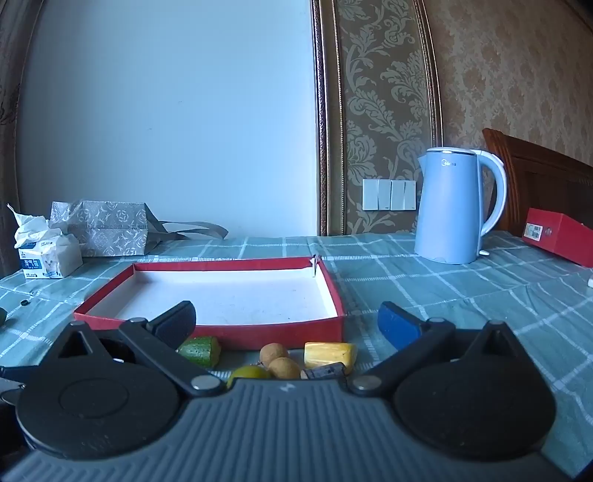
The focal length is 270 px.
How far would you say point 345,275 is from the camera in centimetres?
46.1

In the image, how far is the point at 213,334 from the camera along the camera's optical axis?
9.97 inches

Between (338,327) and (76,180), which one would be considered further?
(76,180)

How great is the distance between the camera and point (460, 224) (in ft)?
1.552

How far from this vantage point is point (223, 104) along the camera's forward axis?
761mm

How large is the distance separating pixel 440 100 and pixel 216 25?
0.764 metres

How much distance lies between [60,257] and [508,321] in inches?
30.12

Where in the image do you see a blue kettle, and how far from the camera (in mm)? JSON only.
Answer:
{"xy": [456, 211], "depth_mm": 473}

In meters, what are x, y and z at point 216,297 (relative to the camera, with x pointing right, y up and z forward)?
(-0.101, -0.088, 0.383)

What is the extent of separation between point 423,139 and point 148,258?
2.700 ft

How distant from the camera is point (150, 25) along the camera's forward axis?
678 millimetres

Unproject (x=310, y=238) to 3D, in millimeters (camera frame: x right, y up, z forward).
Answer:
(60, -6, 697)

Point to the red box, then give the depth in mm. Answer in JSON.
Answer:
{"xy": [208, 328], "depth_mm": 252}

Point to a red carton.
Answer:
(560, 231)

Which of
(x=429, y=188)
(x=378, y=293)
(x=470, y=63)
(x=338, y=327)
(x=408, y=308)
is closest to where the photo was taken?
(x=338, y=327)

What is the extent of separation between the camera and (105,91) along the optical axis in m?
0.728

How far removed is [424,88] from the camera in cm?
70.4

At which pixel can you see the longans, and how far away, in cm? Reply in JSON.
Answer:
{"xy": [274, 354], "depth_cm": 23.3}

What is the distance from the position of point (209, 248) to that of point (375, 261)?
0.367 m

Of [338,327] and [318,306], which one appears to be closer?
[338,327]

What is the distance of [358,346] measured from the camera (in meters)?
0.269
